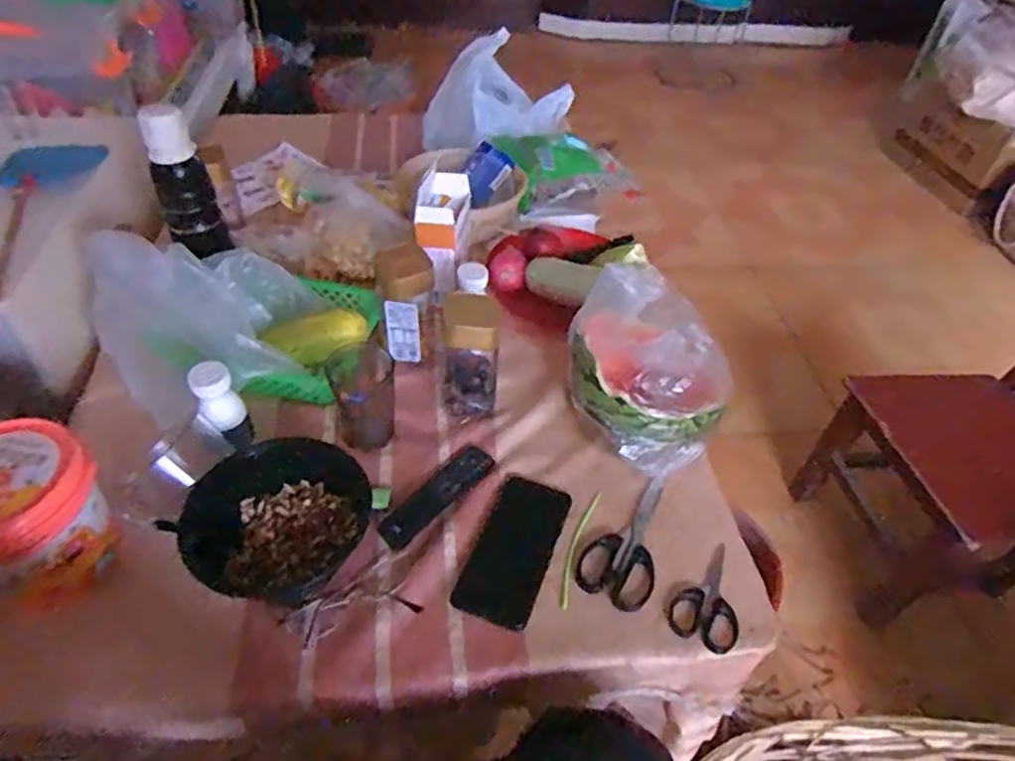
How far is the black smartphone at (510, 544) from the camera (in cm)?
66.2
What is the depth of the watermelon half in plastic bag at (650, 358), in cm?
72.8
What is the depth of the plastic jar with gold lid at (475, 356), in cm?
75.7
